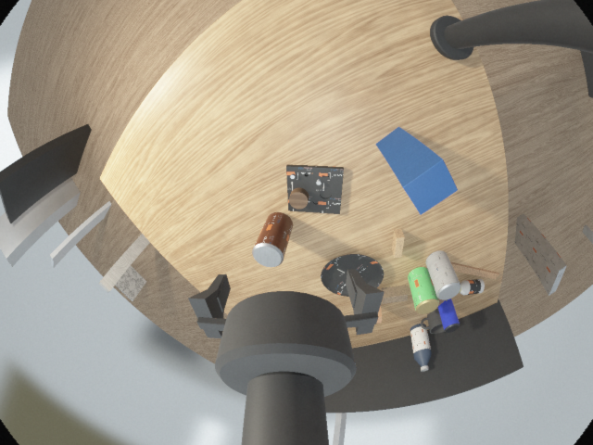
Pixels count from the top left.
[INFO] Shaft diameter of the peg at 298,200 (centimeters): 4
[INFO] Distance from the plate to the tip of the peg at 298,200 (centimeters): 2
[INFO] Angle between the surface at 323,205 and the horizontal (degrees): 0
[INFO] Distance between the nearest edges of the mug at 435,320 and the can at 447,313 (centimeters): 5
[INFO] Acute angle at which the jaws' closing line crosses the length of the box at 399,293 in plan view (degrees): 14
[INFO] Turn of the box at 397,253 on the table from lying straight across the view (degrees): 79
